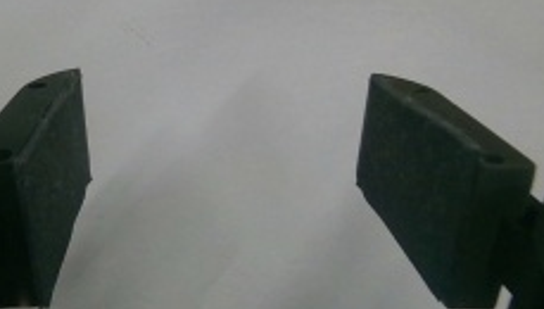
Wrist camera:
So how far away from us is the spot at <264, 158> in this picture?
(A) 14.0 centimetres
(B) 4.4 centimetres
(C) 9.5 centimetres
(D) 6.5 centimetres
(A)

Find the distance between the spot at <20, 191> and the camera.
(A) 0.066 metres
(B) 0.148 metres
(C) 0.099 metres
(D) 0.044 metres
(A)

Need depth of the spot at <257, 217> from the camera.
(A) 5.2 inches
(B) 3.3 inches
(A)

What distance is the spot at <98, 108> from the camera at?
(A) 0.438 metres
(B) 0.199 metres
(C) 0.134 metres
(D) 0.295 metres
(C)

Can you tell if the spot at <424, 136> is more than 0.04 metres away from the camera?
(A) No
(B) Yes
(B)

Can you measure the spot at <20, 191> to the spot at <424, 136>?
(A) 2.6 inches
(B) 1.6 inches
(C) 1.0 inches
(A)

